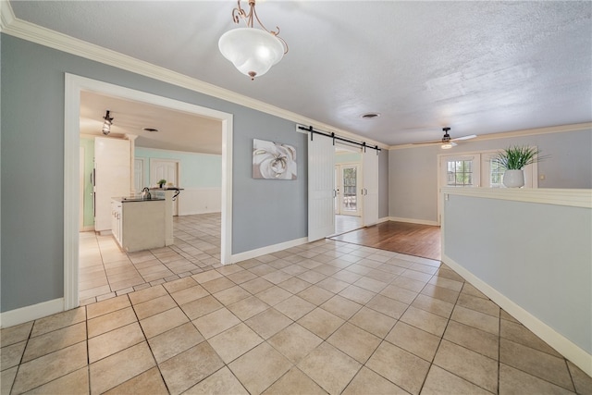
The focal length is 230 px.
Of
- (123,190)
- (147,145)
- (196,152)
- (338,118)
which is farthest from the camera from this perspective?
(196,152)

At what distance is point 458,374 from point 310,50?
2796 mm

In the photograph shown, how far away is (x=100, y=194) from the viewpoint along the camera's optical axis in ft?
17.4

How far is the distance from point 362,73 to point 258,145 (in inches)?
71.0

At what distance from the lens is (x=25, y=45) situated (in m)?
1.93

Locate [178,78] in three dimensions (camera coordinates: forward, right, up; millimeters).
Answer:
(2730, -1431, 1448)

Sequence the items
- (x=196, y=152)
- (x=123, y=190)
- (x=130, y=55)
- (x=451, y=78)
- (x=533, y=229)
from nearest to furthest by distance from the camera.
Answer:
(x=533, y=229) < (x=130, y=55) < (x=451, y=78) < (x=123, y=190) < (x=196, y=152)

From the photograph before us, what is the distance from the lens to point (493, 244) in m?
2.35

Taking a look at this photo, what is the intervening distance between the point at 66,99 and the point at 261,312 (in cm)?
268

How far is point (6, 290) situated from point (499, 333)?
4.02m

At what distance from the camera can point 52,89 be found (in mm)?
2037

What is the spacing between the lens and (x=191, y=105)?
2896 mm

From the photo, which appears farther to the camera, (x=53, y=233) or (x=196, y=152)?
(x=196, y=152)

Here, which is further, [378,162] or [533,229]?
[378,162]

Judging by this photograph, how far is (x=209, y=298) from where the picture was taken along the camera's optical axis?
2346mm

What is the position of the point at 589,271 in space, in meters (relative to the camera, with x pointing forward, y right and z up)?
(1.42, 1.86, -0.47)

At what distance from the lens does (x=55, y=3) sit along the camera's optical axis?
5.51 ft

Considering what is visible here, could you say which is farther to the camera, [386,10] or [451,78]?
[451,78]

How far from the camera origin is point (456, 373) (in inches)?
55.4

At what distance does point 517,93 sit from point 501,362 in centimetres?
356

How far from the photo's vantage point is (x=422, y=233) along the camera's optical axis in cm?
556

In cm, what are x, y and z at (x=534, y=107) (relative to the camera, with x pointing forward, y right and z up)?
(376, 398, 150)

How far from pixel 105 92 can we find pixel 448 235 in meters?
4.65
